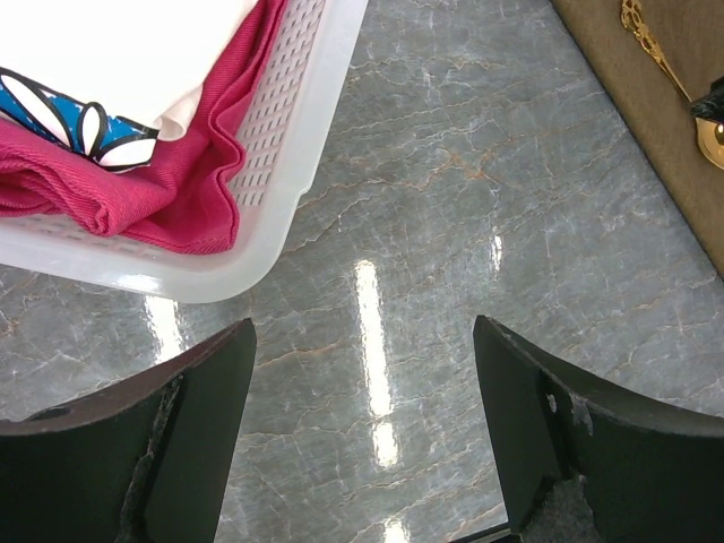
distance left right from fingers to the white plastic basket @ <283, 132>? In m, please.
0.039 meters to the left.
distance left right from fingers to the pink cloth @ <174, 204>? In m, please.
0.106 meters to the left.
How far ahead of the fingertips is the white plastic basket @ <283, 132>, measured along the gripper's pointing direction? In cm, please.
~10.7 centimeters.
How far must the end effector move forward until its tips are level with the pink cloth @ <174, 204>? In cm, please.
~10.6 centimeters.
